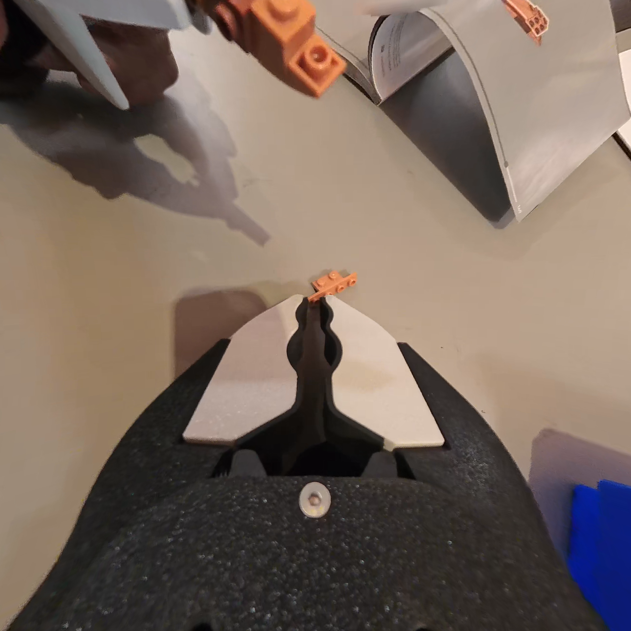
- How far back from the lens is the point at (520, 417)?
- The point at (520, 417) appears at a camera distance of 153mm.
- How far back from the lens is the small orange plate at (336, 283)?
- The small orange plate at (336, 283) appears at a camera distance of 149mm.
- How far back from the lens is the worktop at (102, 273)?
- The worktop at (102, 273) appears at a camera distance of 138mm.
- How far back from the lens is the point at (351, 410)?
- The point at (351, 410) appears at a camera distance of 71mm.
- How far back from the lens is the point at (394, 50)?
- The point at (394, 50) appears at a camera distance of 171mm.
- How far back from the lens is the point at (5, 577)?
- The point at (5, 577) appears at a camera distance of 109mm.
